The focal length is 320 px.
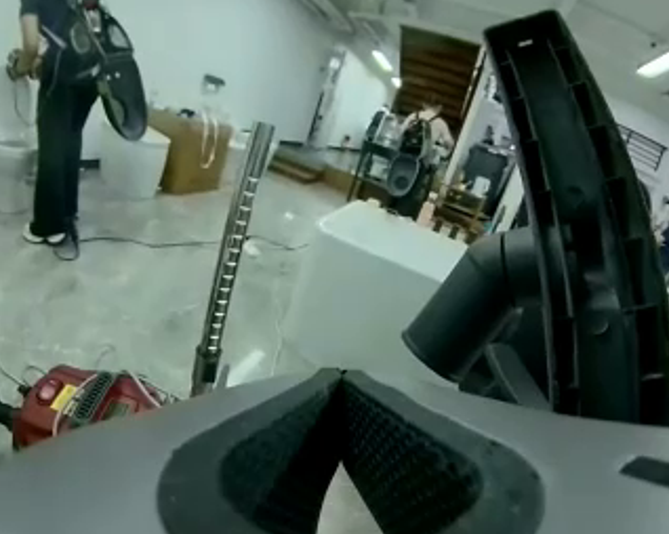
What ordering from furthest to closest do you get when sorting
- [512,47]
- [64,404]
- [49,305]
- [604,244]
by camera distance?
[49,305] → [64,404] → [512,47] → [604,244]

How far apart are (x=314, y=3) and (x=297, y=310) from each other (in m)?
4.373

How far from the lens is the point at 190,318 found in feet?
4.403

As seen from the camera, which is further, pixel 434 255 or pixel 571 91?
pixel 434 255

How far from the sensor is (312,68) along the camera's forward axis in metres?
4.426

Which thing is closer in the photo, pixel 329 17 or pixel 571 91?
pixel 571 91

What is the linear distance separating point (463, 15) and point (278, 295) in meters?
4.000

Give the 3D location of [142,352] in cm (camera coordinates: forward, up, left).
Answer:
(109.1, -33.7, 71.3)

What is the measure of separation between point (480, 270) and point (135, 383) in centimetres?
61.4

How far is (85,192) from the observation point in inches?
75.52

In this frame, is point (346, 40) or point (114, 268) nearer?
point (114, 268)

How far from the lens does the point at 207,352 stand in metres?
0.466

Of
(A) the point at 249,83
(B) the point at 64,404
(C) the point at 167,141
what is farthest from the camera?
(A) the point at 249,83

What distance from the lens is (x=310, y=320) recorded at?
53.21 inches

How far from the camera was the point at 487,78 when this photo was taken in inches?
145.34

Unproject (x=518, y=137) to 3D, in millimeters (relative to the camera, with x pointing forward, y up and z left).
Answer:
(136, 62, -93)

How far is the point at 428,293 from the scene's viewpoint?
1.145m

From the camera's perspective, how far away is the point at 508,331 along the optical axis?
0.811 metres

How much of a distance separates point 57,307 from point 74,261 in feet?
1.199

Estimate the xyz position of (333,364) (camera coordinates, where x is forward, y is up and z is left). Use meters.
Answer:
(1.379, -0.427, 0.005)

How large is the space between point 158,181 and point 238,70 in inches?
76.81

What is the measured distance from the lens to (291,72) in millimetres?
4052

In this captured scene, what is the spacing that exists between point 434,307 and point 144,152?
2.449 m
